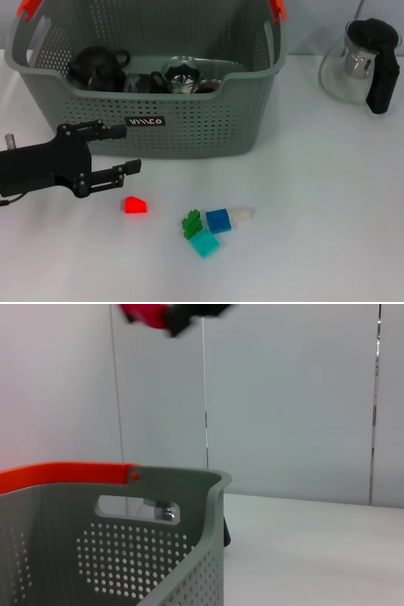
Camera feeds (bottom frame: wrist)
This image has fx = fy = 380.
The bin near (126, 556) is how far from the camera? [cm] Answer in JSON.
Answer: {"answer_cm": 44.4}
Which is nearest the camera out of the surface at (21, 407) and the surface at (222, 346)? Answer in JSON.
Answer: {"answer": "surface at (21, 407)"}
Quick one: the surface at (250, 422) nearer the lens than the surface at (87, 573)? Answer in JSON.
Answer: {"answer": false}
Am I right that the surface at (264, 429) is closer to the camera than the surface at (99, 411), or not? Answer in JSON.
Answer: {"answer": false}
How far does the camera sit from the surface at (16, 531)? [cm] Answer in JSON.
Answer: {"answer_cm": 42.2}
